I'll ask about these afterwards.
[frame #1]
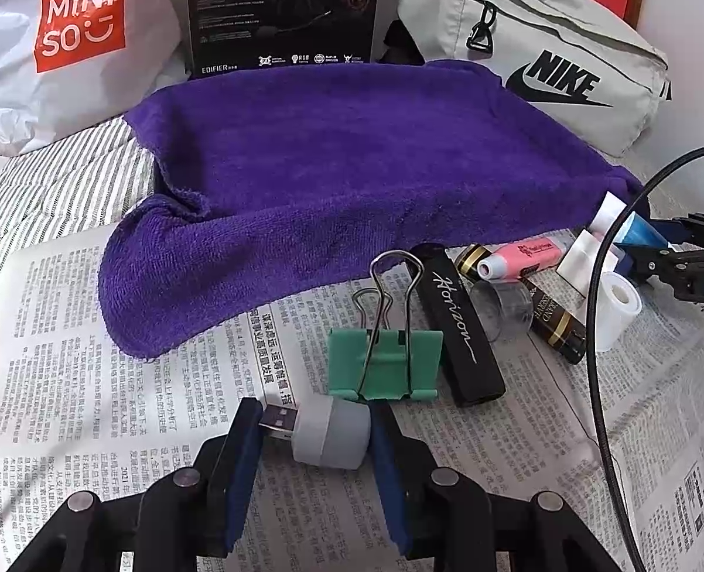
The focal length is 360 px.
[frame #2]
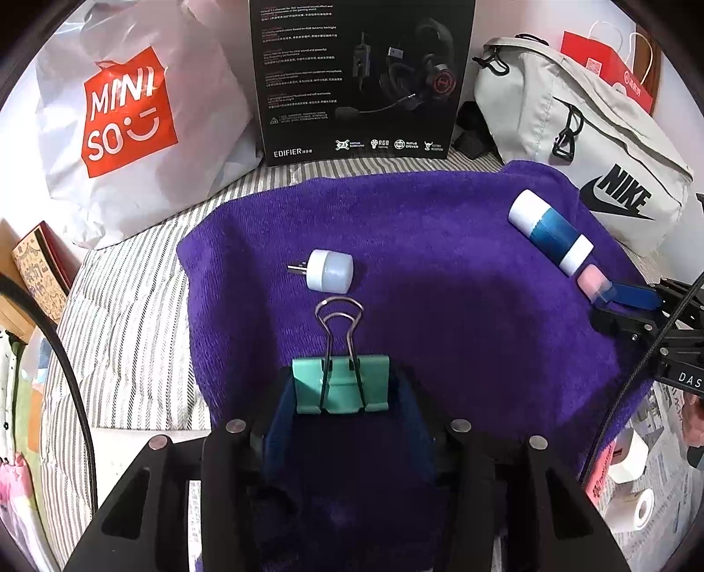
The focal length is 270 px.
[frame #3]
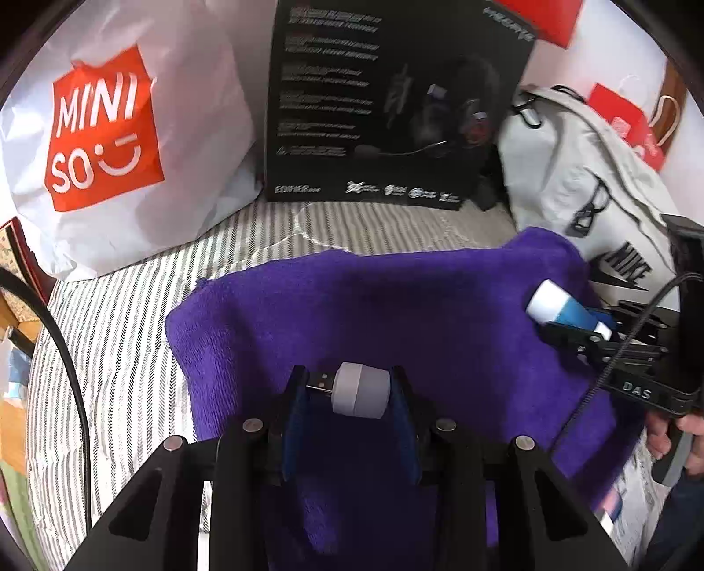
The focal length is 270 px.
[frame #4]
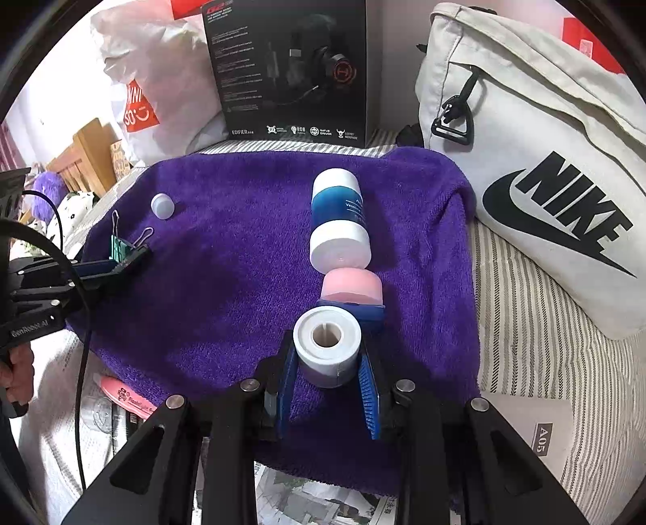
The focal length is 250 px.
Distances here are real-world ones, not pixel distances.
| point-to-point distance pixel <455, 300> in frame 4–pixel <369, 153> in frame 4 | 8.7 inches |
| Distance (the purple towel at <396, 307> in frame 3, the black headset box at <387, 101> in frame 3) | 6.2 inches |
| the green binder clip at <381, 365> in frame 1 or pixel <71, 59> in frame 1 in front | The green binder clip at <381, 365> in frame 1 |
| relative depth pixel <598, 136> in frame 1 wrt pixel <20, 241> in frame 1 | 7.5 inches |
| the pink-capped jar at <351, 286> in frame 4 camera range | 5.1 inches |
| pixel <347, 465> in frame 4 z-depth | 3.6 inches |
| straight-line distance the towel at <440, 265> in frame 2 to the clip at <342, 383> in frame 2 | 4.1 inches |
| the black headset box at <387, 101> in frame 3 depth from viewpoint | 6.4 inches |
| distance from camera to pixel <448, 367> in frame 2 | 5.1 inches |
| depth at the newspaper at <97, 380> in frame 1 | 4.5 inches |
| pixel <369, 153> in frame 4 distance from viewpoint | 10.6 inches |
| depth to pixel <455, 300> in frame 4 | 4.5 inches |
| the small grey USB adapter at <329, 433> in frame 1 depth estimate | 3.9 inches |
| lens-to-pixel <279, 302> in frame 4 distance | 5.8 inches |
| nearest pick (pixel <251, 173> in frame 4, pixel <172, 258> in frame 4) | Pixel <172, 258> in frame 4 |
